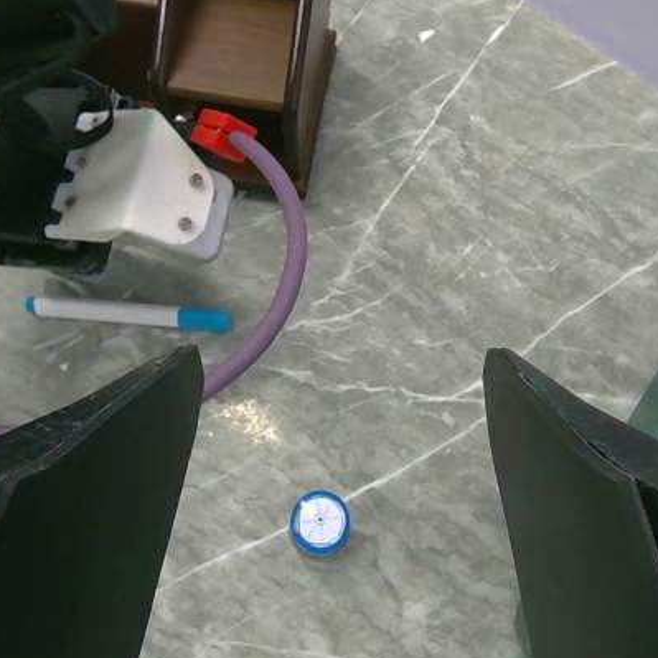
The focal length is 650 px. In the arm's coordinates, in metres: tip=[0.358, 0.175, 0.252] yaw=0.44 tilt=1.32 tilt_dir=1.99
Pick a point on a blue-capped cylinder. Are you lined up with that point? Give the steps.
Blue-capped cylinder: pixel (320, 520)
Where the gripper would land if lowered straight down: (328, 497)
Gap right in the image ≈ -0.004 m
Gap up in the image ≈ -0.018 m
Image right, in the arm's axes = (cos(yaw), sin(yaw)) = (cos(0.44), sin(0.44)) = (0.905, 0.426)
Image up, in the arm's axes = (-sin(yaw), cos(yaw)) = (-0.426, 0.905)
Move = gap right * image right + gap up * image up = -0.004 * (0.905, 0.426) + (-0.018) * (-0.426, 0.905) = (0.004, -0.018) m
Target = tip + move = (0.358, 0.175) + (0.004, -0.018) = (0.362, 0.157) m
Length of the move = sqrt(0.004^2 + (-0.018)^2) = 0.018 m
Lined up (within 0.02 m)? 0.018 < 0.02, so yes
